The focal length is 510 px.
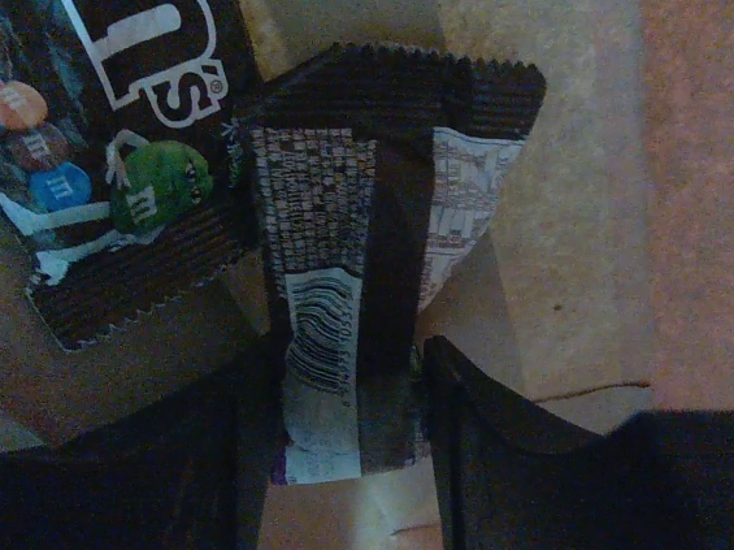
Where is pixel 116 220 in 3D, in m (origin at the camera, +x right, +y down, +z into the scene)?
(-0.046, -0.010, 0.094)

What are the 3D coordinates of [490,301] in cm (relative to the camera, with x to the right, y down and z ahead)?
(3.5, 0.7, 14.6)

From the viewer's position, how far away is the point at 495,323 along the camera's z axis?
152 millimetres

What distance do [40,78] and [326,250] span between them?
0.180 ft

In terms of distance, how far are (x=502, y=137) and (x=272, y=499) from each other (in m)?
0.128

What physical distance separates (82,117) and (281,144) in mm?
33

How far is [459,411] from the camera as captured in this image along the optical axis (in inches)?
3.55

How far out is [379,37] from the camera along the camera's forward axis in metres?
0.102

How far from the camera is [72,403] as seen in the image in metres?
0.106

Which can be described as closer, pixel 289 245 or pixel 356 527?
pixel 289 245

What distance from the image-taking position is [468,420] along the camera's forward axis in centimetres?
8.4

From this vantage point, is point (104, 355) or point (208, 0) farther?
point (104, 355)

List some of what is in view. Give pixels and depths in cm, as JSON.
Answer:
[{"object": "bag floor", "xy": [570, 168], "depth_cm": 11.8}, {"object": "dark candy packet", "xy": [350, 220], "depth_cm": 9.9}]

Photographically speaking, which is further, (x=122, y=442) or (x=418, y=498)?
(x=418, y=498)

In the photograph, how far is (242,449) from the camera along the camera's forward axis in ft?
0.337

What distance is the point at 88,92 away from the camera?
3.29 inches

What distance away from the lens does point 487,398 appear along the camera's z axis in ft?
0.301
